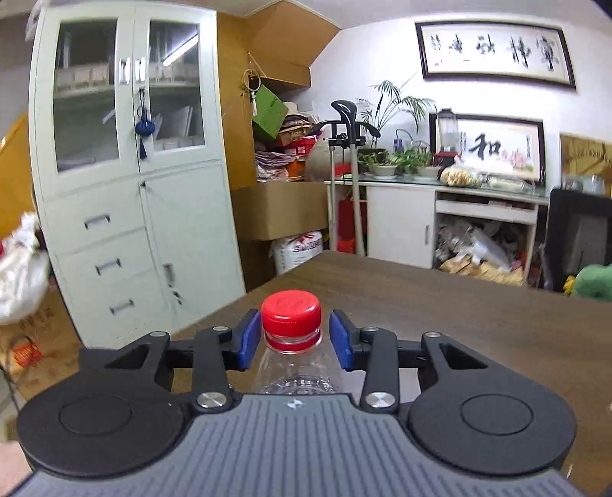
The camera is separated from the white sideboard at (439, 210) by 51.6 inches.
The red cap at (291, 312) has a depth from the camera of 5.0 inches.
The extra depth of the surface at (513, 102) over the white cabinet at (130, 172) is 14.7 inches.
The distance from the camera to the surface at (205, 424) is 2.0 inches.
The surface at (516, 184) has a depth from the camera of 43.3 inches.
Measured from the camera, the surface at (370, 221) is 62.1 inches away.
From the lens, the surface at (428, 200) is about 52.1 inches away.
The z-distance from the camera to the surface at (527, 185) is 43.8 inches.
